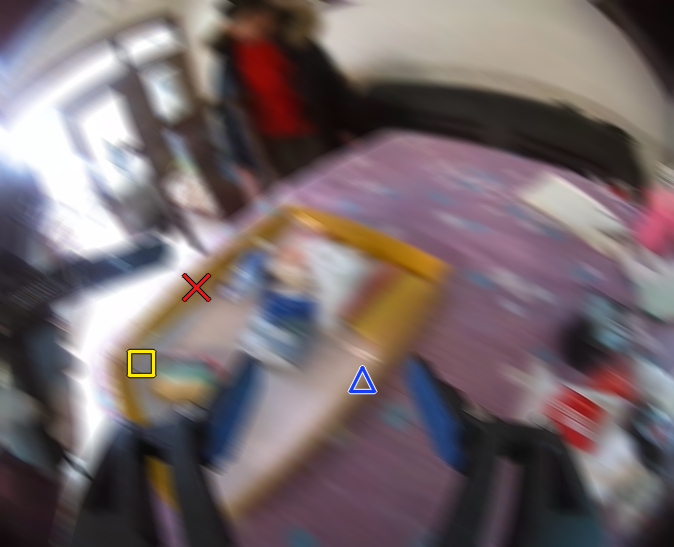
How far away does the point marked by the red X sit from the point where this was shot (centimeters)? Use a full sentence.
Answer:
In camera coordinates, the point marked by the red X has a depth of 29.2 centimeters.
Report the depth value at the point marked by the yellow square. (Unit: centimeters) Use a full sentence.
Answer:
As far as I can tell, the point marked by the yellow square is 25.1 centimeters from the camera.
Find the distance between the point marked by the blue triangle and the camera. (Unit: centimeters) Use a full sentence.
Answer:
As far as I can tell, the point marked by the blue triangle is 17.3 centimeters from the camera.
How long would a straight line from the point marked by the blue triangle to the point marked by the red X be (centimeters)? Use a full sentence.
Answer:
Taking depth into account, the point marked by the blue triangle and the point marked by the red X are 23.4 centimeters apart.
